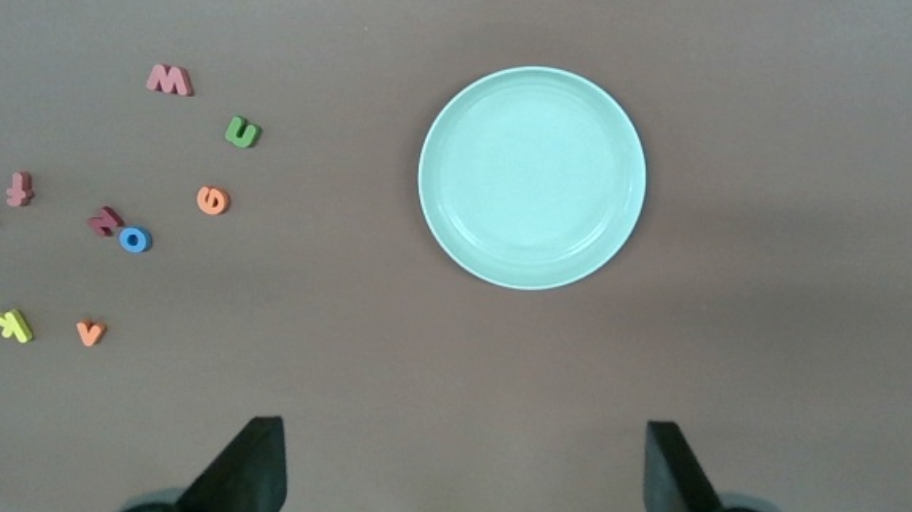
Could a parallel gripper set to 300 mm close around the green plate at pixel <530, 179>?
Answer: Yes.
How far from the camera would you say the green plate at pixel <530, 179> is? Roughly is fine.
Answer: Roughly 557 mm from the viewpoint.
